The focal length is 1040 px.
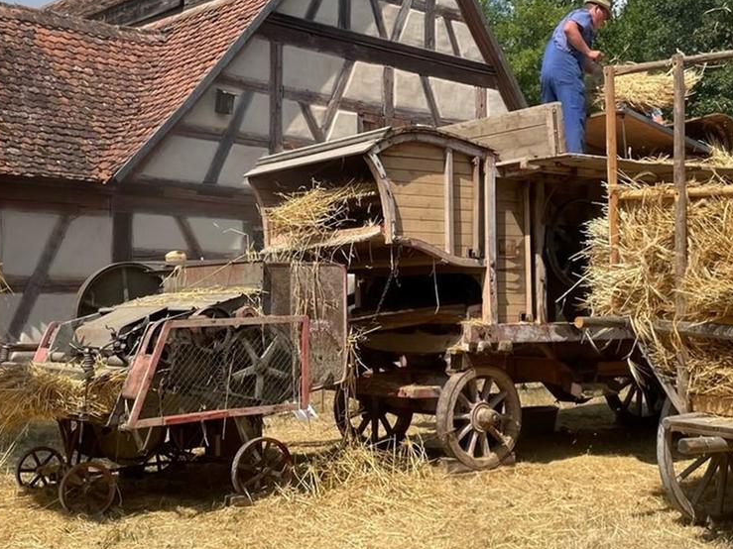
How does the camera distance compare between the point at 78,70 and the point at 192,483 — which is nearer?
the point at 192,483

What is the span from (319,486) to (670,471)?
2.31 m

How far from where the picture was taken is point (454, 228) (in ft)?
25.7

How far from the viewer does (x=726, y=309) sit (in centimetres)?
516

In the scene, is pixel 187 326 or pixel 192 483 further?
pixel 192 483

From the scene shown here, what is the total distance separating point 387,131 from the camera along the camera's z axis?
7.43 m

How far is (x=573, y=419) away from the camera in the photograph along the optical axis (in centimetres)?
1091

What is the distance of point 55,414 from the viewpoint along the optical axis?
6167 millimetres

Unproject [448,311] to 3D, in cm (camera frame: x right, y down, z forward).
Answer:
(65, 29, 820)

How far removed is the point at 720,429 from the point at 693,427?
0.16 meters

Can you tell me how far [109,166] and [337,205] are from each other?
560cm

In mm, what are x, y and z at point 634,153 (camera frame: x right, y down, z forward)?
(2372, -1075, 9253)

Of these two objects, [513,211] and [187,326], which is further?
[513,211]

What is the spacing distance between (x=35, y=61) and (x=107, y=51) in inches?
56.2

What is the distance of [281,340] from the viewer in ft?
22.2

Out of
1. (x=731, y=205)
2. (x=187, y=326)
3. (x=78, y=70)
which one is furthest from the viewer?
(x=78, y=70)

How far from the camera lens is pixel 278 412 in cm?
669

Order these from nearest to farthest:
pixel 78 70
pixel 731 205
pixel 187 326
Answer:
pixel 731 205 → pixel 187 326 → pixel 78 70

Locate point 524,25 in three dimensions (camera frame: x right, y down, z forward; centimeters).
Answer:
(454, -718, 3011)

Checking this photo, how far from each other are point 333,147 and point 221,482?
261 cm

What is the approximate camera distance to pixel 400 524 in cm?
621

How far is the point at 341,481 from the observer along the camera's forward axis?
7.10 m

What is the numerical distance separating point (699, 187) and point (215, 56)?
9.37 meters
